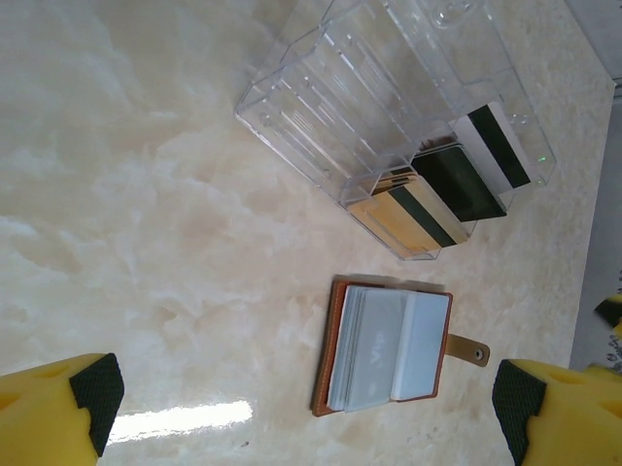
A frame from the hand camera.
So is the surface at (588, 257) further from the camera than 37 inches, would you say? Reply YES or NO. NO
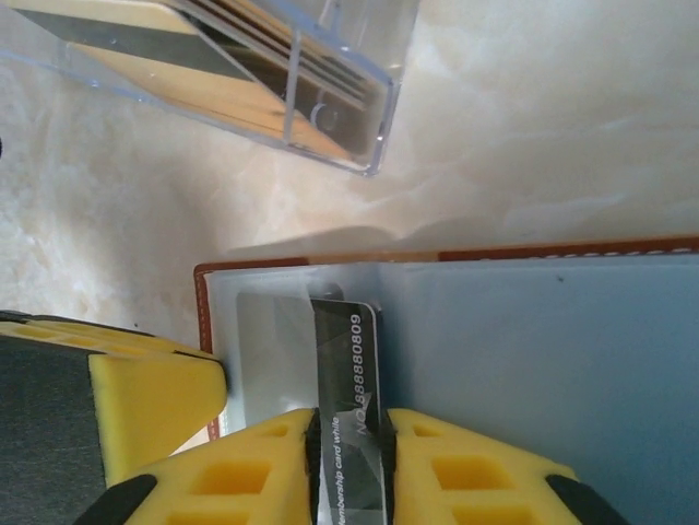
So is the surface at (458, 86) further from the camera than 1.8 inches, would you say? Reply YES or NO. YES
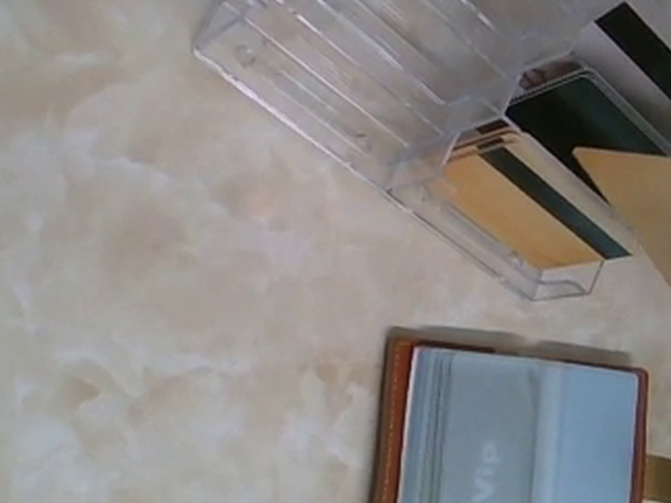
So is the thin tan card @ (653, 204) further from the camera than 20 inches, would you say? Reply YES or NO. NO
